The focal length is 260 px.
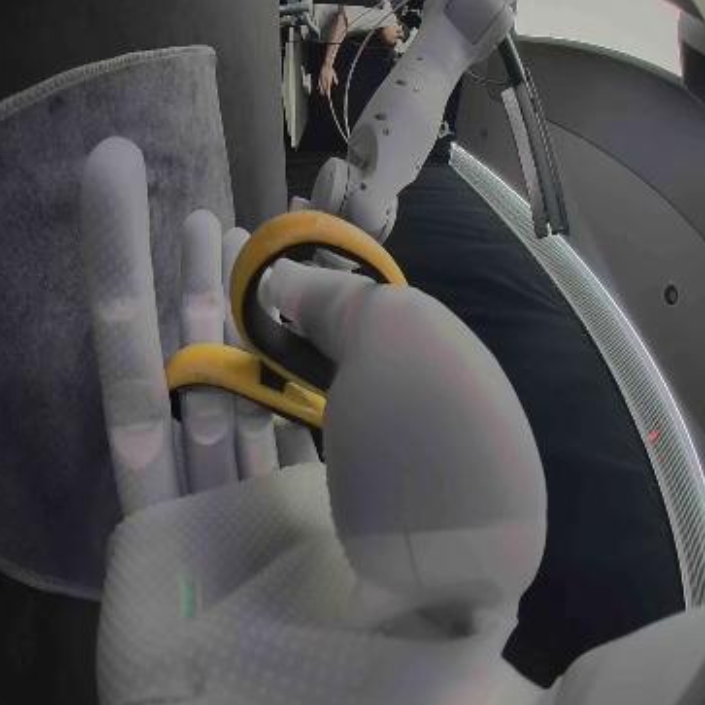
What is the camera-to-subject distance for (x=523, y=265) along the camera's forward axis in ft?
4.677

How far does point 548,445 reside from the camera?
86.7cm

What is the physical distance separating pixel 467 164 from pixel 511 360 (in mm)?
1663

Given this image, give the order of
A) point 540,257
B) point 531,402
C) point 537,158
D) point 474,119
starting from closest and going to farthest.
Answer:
1. point 537,158
2. point 531,402
3. point 540,257
4. point 474,119

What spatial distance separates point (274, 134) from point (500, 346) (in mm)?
1113

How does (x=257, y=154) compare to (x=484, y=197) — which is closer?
(x=257, y=154)

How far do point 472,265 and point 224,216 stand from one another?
1.436m

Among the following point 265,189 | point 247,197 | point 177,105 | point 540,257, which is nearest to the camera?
point 177,105

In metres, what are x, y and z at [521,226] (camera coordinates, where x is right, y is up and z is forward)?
(1.191, 0.679, 1.538)

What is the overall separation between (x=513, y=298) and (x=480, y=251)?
33.3cm

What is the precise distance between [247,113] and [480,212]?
1908 millimetres

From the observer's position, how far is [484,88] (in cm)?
160.3

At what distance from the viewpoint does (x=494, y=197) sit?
68.52 inches

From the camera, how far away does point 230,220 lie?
0.851ft

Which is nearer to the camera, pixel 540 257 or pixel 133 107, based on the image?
pixel 133 107

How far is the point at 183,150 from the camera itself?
0.148 m

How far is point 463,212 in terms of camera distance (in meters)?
1.699

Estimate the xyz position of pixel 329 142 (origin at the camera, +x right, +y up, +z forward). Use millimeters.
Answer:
(-191, 1589, 2153)

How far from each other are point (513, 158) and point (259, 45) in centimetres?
192.5

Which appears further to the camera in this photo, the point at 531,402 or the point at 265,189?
the point at 531,402

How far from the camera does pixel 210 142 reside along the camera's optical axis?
189mm

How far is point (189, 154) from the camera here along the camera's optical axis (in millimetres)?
156

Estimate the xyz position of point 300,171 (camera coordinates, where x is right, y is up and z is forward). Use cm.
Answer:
(-40.6, 117.3, 188.3)
